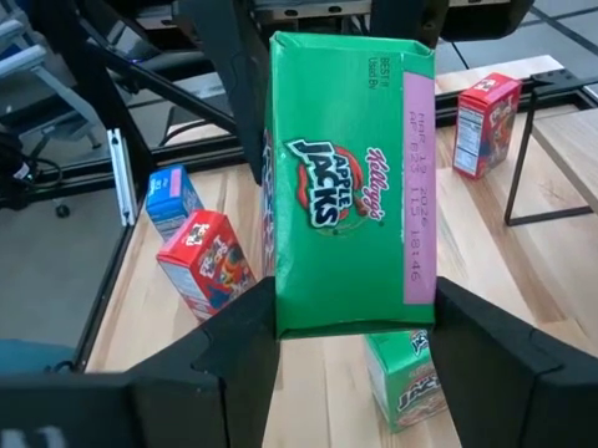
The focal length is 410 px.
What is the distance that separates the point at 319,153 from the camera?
0.087m

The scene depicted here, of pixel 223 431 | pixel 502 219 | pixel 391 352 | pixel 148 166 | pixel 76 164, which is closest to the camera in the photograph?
pixel 223 431

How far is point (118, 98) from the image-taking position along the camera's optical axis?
0.624 meters

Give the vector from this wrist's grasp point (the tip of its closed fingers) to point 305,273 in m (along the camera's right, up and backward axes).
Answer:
(-0.013, 0.009, 0.020)

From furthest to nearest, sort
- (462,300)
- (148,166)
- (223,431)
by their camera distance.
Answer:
(148,166) > (462,300) > (223,431)

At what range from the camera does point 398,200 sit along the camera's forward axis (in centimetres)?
8.8

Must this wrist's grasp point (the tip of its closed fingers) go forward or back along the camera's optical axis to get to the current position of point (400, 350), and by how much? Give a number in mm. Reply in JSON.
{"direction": "forward", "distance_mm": 174}

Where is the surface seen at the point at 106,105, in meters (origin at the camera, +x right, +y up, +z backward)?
(-0.291, 0.180, -0.621)

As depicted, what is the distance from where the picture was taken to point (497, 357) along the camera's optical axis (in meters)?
0.066

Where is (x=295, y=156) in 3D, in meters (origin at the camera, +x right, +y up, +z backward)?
(-0.001, 0.015, -0.087)

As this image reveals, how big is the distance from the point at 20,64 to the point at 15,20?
101.7 cm

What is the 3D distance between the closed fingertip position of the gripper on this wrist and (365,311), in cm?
2.0

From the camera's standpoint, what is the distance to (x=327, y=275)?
8.8cm

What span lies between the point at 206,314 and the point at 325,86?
16.13 inches

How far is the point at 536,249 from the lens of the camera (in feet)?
1.515

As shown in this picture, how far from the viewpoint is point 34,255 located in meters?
1.997

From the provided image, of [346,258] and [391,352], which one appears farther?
[391,352]

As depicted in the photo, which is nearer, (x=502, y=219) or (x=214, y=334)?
(x=214, y=334)

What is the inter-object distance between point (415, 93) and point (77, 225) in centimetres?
231.7

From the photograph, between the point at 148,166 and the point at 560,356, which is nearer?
the point at 560,356

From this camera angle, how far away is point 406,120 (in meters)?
0.088

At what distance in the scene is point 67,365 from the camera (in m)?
0.475

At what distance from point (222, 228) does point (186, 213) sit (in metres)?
0.075

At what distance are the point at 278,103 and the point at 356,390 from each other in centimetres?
36.3

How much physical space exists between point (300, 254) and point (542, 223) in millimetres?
500

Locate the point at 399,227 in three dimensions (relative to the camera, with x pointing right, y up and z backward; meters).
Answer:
(0.022, -0.001, -0.088)

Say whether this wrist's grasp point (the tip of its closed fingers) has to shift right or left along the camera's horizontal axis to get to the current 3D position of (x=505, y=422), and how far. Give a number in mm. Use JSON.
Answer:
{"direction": "right", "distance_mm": 19}
